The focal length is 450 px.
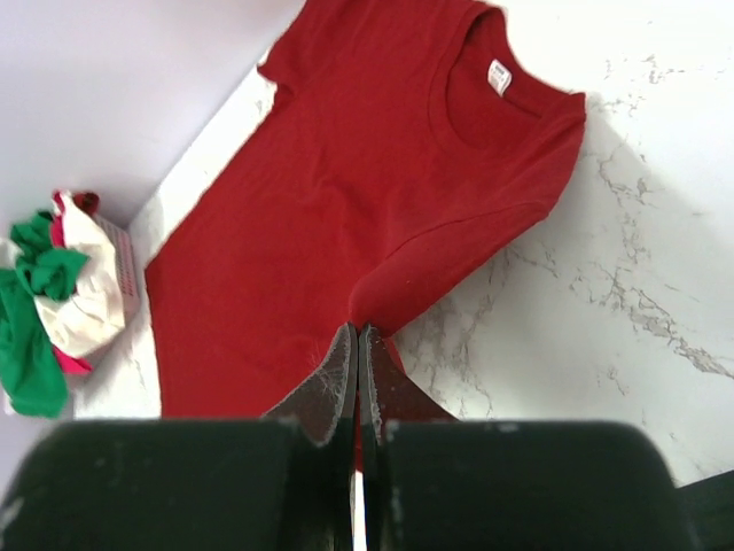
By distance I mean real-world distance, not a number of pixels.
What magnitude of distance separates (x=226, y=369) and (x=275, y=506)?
0.561 metres

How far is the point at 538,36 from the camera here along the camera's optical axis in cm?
38.7

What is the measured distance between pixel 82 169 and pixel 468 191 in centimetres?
70.0

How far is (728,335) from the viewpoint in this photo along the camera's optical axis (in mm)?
261

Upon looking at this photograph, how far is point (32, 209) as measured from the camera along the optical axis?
2.629ft

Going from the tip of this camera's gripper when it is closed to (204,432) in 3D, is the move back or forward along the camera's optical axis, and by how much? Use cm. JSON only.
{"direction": "back", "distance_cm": 11.5}

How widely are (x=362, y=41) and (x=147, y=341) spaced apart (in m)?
0.554

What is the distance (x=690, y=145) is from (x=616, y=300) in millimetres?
113

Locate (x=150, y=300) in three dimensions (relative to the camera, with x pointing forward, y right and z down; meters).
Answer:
(0.744, -0.357, 0.039)

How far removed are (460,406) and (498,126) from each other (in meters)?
0.238

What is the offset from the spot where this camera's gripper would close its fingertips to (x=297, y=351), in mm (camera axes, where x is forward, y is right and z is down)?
(328, -70, 59)

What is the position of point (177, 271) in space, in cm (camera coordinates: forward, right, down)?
(70.6, -29.7, -0.8)

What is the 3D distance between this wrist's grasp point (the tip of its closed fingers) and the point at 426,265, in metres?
0.085

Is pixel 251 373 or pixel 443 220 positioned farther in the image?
pixel 251 373

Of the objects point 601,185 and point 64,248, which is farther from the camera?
point 64,248

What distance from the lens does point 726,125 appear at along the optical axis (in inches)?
11.19

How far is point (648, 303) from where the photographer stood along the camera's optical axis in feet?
0.952

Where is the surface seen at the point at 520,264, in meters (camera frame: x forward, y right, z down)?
(0.352, 0.122, -0.009)

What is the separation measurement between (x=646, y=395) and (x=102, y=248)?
73.0 centimetres

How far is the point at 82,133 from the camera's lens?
2.336ft

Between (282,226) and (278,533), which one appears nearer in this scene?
(278,533)

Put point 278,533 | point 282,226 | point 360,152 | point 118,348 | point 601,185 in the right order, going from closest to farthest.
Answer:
point 278,533
point 601,185
point 360,152
point 282,226
point 118,348

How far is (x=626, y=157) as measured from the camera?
318mm

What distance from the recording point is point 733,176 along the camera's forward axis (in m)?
0.276

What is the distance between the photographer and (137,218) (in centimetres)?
87.2

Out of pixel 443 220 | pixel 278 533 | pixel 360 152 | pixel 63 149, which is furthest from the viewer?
pixel 63 149

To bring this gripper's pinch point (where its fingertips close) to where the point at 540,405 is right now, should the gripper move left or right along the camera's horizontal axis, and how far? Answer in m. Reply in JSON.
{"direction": "right", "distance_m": 0.128}
